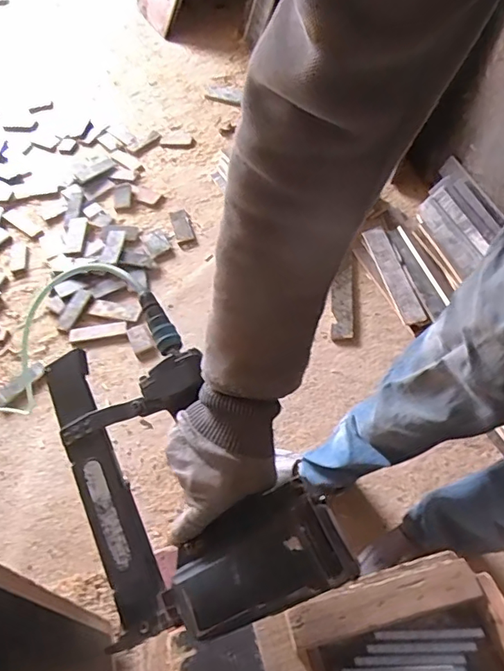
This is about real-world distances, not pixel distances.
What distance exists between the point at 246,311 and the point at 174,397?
0.451 ft

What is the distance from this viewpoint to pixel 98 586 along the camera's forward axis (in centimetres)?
52.5

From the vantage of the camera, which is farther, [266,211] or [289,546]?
[289,546]

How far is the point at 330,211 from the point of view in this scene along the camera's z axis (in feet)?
1.227

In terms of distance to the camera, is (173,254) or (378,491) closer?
(378,491)

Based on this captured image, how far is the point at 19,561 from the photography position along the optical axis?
3.674ft

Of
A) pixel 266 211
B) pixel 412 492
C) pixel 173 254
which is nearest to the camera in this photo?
pixel 266 211

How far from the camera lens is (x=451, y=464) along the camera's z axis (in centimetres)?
122.7

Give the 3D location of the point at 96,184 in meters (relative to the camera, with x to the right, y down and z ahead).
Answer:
(-0.630, -0.611, 1.980)

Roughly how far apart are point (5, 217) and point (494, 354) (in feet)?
5.975

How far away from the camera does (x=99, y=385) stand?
1417mm

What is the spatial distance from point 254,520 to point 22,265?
158.9 cm

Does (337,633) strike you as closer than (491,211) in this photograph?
Yes

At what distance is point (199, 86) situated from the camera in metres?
2.451

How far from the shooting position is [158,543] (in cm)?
114.6

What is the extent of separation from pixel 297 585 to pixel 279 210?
0.293m

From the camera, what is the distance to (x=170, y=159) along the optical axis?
2125 millimetres

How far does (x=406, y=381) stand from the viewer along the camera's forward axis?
0.735 m

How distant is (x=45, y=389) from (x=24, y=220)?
2.648 ft

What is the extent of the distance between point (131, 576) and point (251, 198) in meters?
0.351

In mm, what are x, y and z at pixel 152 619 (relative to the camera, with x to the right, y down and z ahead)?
(-86, 246, 421)

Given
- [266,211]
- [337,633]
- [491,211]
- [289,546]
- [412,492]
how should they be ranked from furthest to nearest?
[491,211] → [412,492] → [337,633] → [289,546] → [266,211]

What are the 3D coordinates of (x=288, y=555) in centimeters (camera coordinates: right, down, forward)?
(3.0, 17.9, 40.2)
